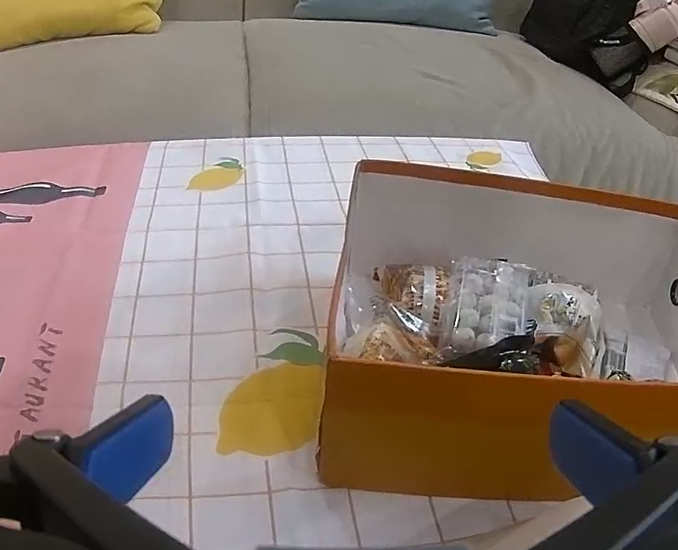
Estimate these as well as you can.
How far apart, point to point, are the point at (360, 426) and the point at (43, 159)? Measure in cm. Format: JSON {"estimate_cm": 56.2}
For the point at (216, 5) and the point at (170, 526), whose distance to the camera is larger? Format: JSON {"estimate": "point at (216, 5)"}
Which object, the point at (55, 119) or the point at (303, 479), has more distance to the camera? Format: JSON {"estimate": "point at (55, 119)"}
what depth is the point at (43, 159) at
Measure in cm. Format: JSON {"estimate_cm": 65.8}
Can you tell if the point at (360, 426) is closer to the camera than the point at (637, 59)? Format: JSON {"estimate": true}
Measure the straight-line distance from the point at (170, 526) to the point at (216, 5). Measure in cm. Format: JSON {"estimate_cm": 121.9}
